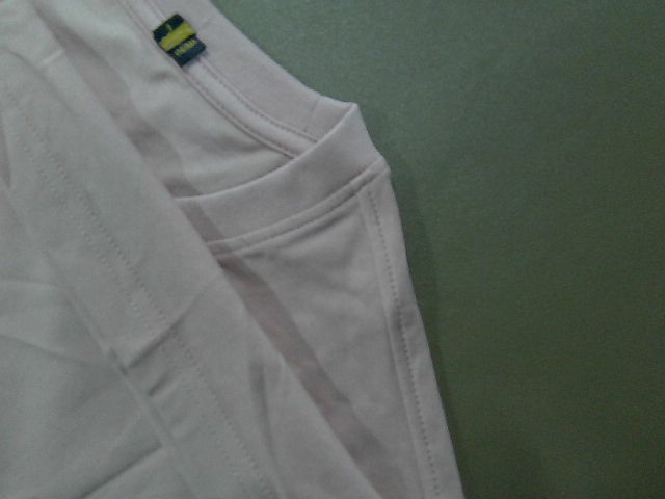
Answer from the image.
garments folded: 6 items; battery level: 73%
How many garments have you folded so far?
6 items
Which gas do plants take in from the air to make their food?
Carbon dioxide
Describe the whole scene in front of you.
A pale garment, probably a shirt, lies folded over the left side of the view, with a band and lines of stitching around its neckline. A small dark and yellow tag sits near the top of it. The rest of the view is a plain, dull green surface, and the lighting is dim.
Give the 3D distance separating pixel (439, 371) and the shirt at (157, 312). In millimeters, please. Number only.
94
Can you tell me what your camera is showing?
It shows a pale, light-coloured garment with a stitched neckline, lying on a plain green surface.
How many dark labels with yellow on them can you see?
I can see one dark label with yellow on it.
